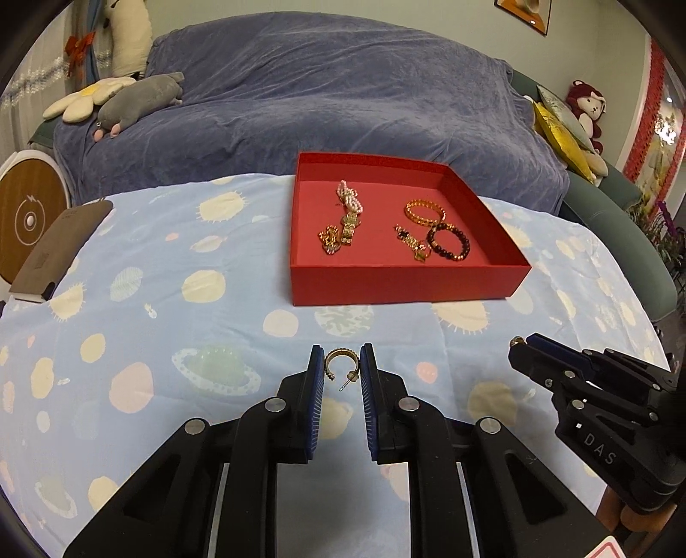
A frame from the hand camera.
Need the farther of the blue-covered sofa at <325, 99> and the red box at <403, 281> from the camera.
The blue-covered sofa

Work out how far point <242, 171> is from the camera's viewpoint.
Around 0.727 m

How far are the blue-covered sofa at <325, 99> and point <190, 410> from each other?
Around 1.042 m

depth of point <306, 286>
Around 0.211 m

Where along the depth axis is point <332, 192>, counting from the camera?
Around 0.365 m

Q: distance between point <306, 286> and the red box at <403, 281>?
Around 0.080 m

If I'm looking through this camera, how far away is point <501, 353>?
Around 0.219 m

